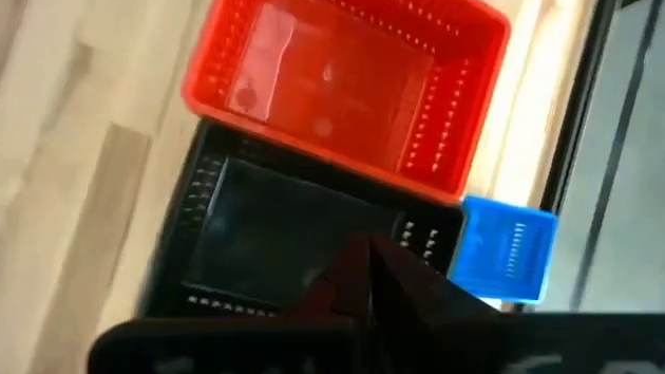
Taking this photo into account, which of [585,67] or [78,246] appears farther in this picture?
[585,67]

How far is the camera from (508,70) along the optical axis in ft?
1.511

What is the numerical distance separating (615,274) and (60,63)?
7.863ft

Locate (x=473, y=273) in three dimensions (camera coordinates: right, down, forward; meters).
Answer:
(0.189, 0.115, 0.456)

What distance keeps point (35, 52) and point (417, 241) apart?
1.213ft

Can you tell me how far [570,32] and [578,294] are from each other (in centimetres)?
172.9

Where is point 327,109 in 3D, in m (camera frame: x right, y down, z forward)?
(-0.003, -0.056, 0.246)

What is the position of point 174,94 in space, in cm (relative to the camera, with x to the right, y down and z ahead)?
(-15.8, -9.3, 34.4)

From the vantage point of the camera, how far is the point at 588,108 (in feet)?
1.574

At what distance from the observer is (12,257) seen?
31.2 centimetres

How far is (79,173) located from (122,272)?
0.335 feet

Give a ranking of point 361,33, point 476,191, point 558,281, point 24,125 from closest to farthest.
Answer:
1. point 361,33
2. point 24,125
3. point 476,191
4. point 558,281

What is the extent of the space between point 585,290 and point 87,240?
2153 mm

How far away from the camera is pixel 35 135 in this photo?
31.3 cm

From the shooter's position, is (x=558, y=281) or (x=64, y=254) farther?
(x=558, y=281)

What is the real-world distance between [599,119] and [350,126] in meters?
2.047

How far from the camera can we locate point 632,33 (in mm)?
1787

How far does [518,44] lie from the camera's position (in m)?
0.464

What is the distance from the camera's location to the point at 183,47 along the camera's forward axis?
34.4 cm

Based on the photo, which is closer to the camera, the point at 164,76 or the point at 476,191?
the point at 164,76

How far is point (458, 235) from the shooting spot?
0.204m

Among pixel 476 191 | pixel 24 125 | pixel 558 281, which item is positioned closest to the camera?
pixel 24 125

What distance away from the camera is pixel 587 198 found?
173.0 cm
